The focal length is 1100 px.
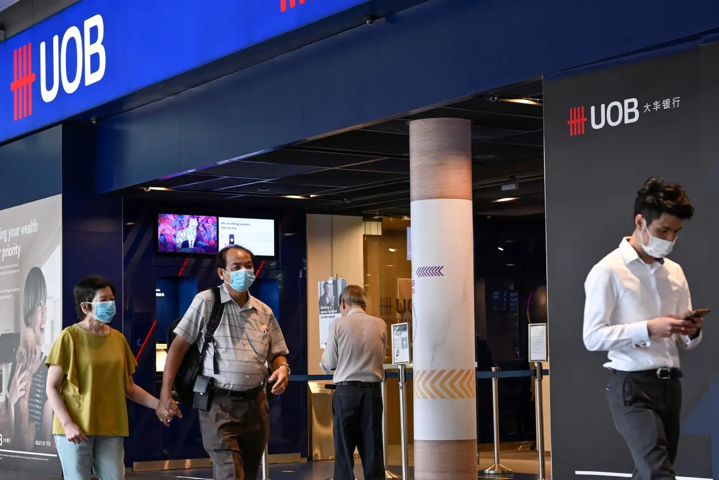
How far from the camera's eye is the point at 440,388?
25.4ft

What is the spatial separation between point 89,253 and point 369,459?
4.17m

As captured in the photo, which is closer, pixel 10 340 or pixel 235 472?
pixel 235 472

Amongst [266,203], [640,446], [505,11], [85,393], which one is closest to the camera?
[640,446]

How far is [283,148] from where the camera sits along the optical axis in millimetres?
9008

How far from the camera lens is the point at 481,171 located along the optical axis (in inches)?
413

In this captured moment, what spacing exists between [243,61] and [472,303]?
2774 millimetres

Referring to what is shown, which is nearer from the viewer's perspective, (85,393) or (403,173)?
(85,393)

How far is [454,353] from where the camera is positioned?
306 inches

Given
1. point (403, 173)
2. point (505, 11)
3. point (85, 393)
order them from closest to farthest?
point (85, 393) < point (505, 11) < point (403, 173)

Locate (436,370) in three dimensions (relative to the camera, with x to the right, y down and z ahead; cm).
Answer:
(54, 92, 777)

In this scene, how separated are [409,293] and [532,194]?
2.35 metres

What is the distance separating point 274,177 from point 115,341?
4920 mm

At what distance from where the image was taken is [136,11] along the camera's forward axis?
9.90 meters

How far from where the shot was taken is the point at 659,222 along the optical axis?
4.92m

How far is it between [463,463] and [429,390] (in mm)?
551

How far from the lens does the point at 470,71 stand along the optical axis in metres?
7.01

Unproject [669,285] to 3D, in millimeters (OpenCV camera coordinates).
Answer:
(1391, 205, 4934)

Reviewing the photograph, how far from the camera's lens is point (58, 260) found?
1116cm

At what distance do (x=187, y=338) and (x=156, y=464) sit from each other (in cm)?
631

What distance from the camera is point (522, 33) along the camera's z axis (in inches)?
261

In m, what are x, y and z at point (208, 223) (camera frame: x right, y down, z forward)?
(-1.72, -0.19, 12.50)
